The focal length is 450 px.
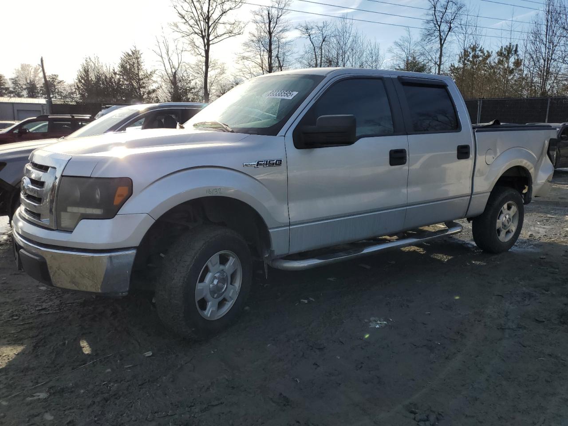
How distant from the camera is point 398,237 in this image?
5109mm

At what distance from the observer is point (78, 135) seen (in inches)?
263

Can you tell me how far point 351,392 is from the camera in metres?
2.72

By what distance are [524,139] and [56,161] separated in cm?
509

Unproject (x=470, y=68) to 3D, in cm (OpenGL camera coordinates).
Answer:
(1429, 1106, -3444)

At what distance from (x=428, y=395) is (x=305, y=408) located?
0.75m

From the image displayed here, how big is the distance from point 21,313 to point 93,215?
1.67 meters

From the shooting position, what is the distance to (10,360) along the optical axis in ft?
9.95

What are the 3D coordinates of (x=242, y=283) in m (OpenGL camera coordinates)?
(-0.32, -0.54, -3.45)

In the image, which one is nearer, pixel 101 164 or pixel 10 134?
pixel 101 164

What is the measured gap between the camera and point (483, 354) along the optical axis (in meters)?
3.16

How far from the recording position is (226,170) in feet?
10.5

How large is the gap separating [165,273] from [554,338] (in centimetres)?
293

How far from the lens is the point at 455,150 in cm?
473

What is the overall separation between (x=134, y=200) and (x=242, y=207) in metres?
0.88

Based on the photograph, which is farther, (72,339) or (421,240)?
(421,240)

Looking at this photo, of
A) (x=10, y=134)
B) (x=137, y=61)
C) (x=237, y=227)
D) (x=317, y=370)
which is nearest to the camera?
(x=317, y=370)

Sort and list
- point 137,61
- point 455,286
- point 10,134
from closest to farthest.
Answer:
1. point 455,286
2. point 10,134
3. point 137,61

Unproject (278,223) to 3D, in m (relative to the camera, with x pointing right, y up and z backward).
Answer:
(-0.04, -0.08, -3.51)

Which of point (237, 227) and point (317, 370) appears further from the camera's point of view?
point (237, 227)

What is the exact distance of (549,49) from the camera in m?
29.0

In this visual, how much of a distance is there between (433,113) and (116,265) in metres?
3.51

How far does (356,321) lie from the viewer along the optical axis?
369 cm
